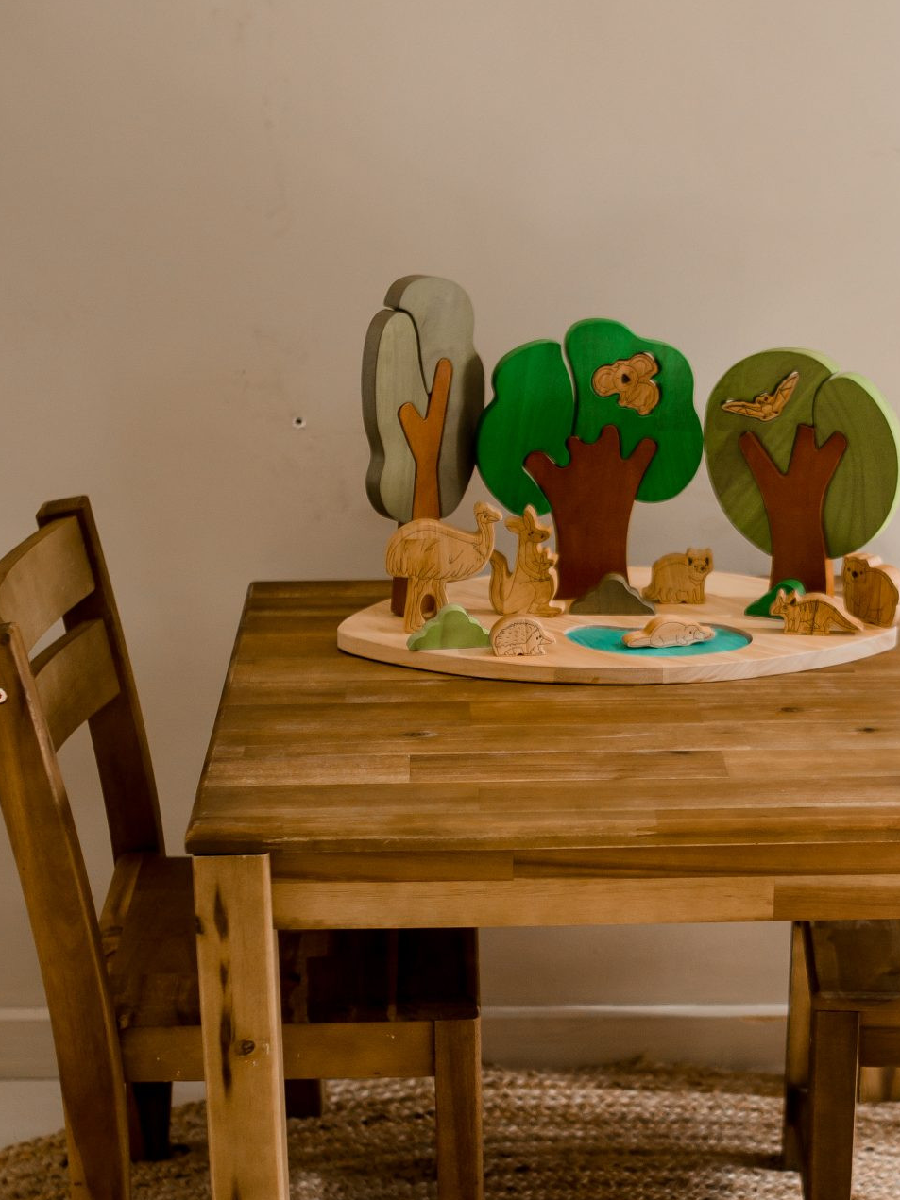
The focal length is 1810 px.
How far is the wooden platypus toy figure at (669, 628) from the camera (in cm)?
173.6
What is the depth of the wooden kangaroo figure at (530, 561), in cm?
174.6
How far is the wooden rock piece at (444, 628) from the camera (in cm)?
172.6
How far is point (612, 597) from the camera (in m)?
1.812
